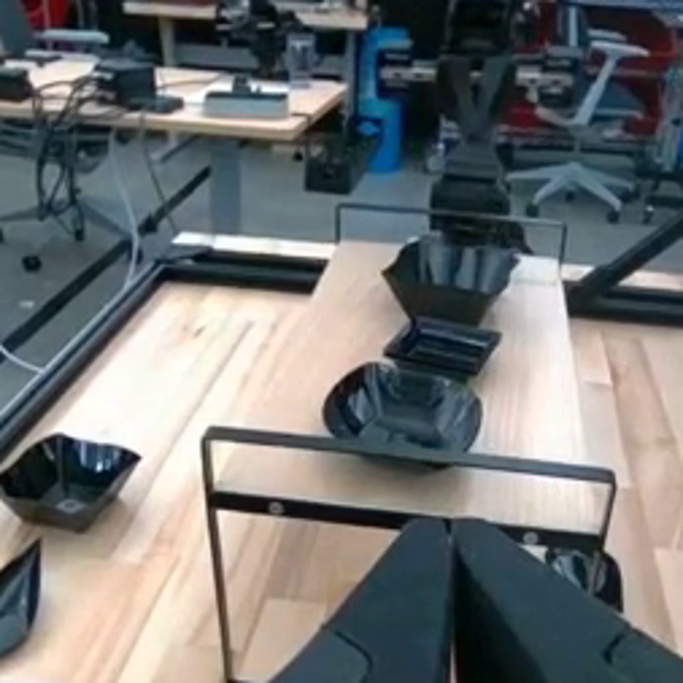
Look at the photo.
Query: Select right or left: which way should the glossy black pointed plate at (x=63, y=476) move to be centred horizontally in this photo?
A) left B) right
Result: B
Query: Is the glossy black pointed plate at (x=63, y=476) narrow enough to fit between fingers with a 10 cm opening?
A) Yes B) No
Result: A
